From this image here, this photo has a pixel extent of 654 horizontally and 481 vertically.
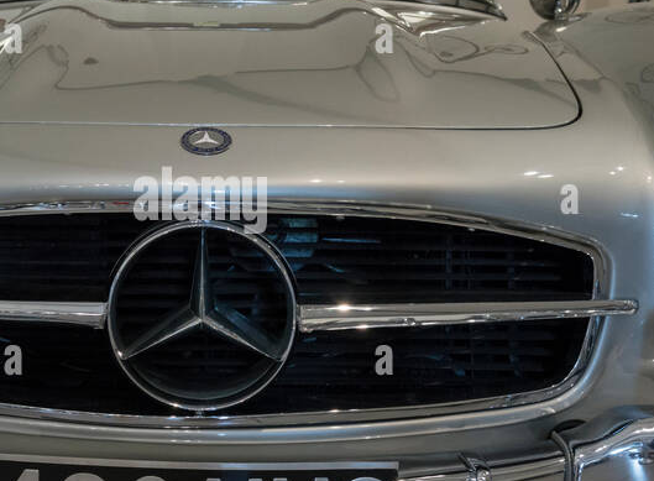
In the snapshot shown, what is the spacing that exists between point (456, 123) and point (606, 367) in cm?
32

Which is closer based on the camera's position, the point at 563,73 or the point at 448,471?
the point at 448,471

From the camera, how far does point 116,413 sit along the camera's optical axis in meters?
1.40

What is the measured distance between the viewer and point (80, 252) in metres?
1.44

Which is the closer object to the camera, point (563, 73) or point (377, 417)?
point (377, 417)

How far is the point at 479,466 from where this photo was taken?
1.38 metres

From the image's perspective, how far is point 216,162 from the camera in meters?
1.42

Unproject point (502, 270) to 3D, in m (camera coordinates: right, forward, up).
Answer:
(0.19, 1.49, -0.03)

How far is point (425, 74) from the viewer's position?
1660 mm

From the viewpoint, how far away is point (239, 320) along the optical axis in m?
1.42

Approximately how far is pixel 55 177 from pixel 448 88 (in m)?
0.49

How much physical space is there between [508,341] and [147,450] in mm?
422

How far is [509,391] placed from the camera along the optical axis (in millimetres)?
1489

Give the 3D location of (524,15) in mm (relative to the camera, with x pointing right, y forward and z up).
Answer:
(1103, 7683, 1264)

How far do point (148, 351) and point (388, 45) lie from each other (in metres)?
0.59

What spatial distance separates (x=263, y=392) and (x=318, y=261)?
0.51ft

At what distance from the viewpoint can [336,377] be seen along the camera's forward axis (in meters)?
1.48

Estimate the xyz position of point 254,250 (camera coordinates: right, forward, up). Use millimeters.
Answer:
(-78, 1416, -11)

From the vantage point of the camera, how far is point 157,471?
133cm

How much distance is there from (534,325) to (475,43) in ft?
1.66
